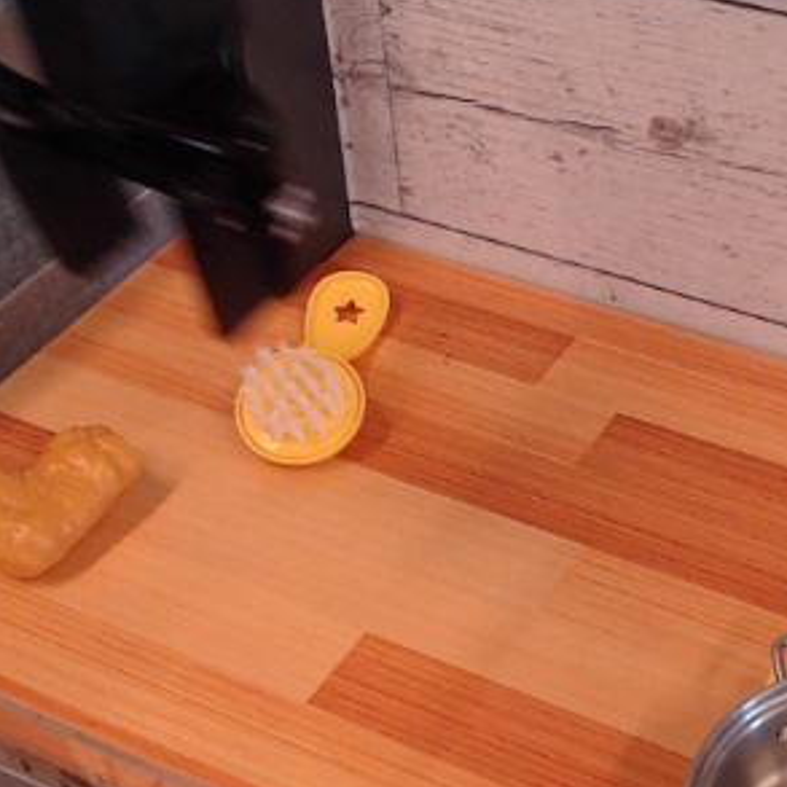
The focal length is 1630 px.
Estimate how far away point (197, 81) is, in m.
0.398
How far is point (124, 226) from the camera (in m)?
0.466
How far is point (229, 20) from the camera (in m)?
0.413
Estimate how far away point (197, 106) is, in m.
0.391
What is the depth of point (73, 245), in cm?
45.1
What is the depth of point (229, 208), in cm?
39.9
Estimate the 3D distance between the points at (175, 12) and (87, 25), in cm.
2.8
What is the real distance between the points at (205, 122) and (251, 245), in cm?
4.5
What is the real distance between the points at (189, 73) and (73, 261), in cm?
7.8
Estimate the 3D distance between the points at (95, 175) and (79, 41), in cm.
7.2
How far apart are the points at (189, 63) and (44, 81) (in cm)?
3.5
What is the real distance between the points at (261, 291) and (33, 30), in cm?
8.6
